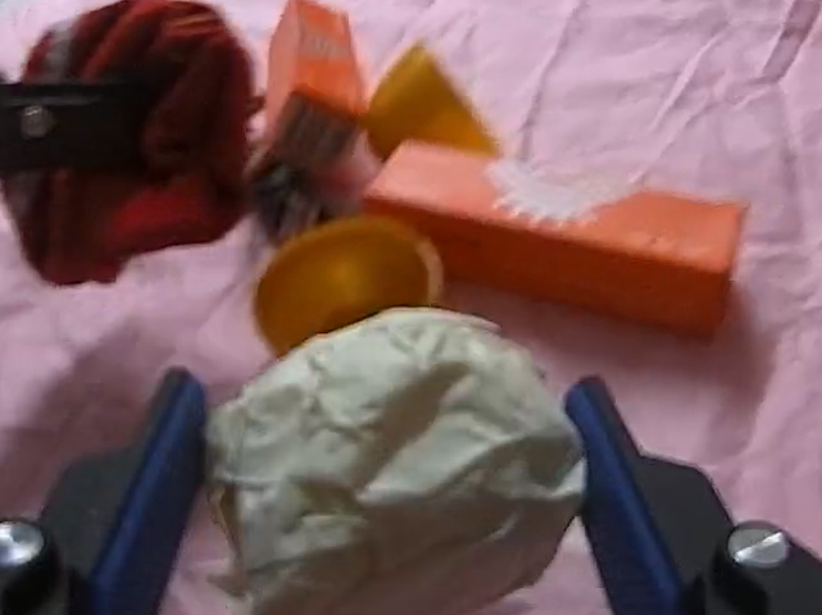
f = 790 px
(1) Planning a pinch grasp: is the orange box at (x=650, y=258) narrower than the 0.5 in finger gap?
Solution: No.
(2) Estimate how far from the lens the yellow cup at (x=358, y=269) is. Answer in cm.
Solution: Roughly 18.6 cm.
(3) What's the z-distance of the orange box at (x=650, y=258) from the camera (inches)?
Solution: I'd estimate 6.5 in.
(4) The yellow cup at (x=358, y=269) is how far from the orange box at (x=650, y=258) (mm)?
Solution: Close to 68 mm.
